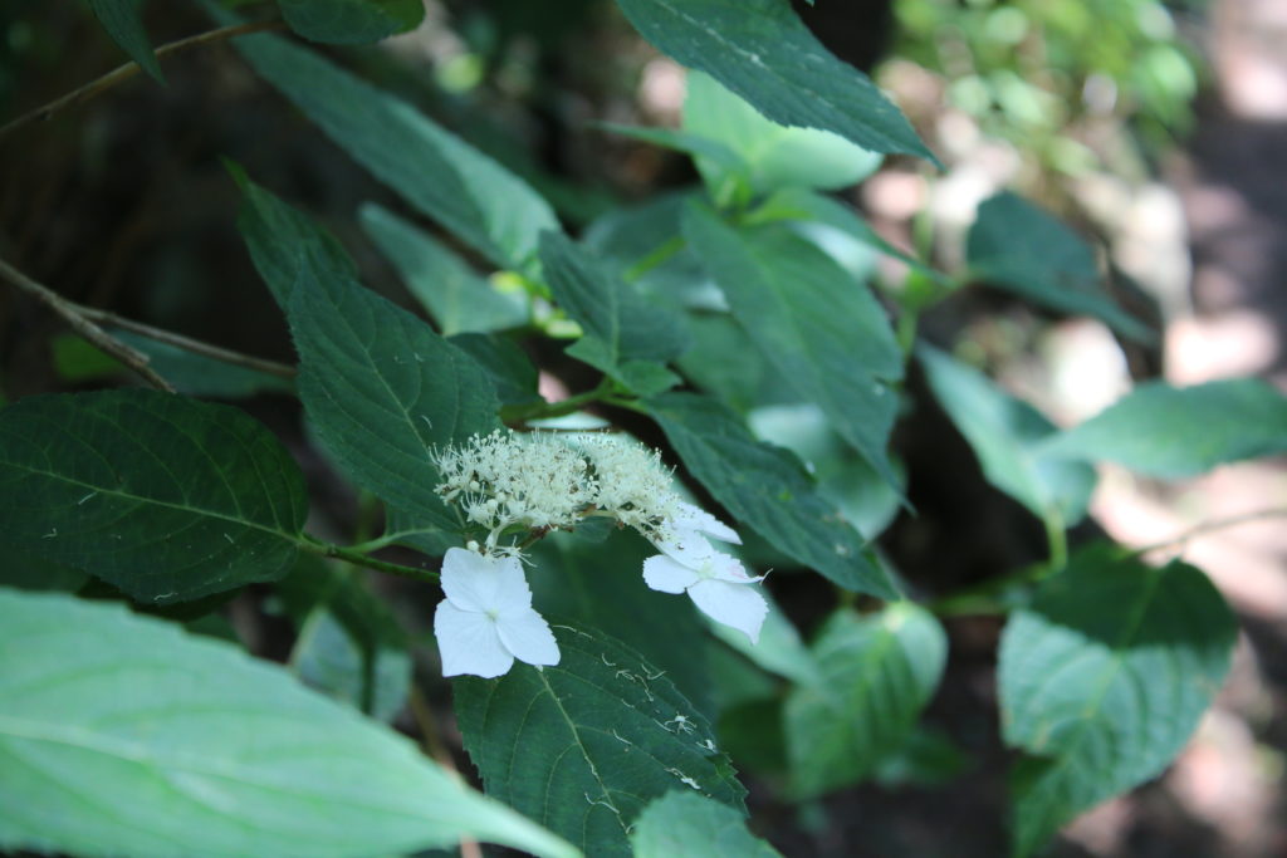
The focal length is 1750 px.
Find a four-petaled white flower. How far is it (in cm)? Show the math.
Pixel: (706, 572)
Opposite edges: (668, 528), (758, 638)
Size in the image = √((758 - 668)² + (638 - 528)²) = 142 px
Physical size ≈ 3.0 cm
Depth = focal length · physical size / size in the image = 1750 · 3.0 / 142 = 37.0 cm
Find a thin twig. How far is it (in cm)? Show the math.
Pixel: (186, 342)
Opposite edges: (76, 309), (295, 373)
Size in the image = √((295 - 76)² + (373 - 309)²) = 228 px
Physical size ≈ 5.8 cm
Depth = focal length · physical size / size in the image = 1750 · 5.8 / 228 = 44.5 cm
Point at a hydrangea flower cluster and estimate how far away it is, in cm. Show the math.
Pixel: (561, 500)
Opposite edges: (448, 552), (734, 532)
Size in the image = √((734 - 448)² + (552 - 532)²) = 287 px
Physical size ≈ 6.0 cm
Depth = focal length · physical size / size in the image = 1750 · 6.0 / 287 = 36.6 cm
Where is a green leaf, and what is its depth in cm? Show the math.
Pixel: (410, 153)
Opposite edges: (236, 40), (536, 244)
Size in the image = √((536 - 236)² + (244 - 40)²) = 363 px
Physical size ≈ 10.8 cm
Depth = focal length · physical size / size in the image = 1750 · 10.8 / 363 = 52.1 cm
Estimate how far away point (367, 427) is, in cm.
37.4
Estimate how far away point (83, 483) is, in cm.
36.7
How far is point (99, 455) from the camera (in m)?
0.370
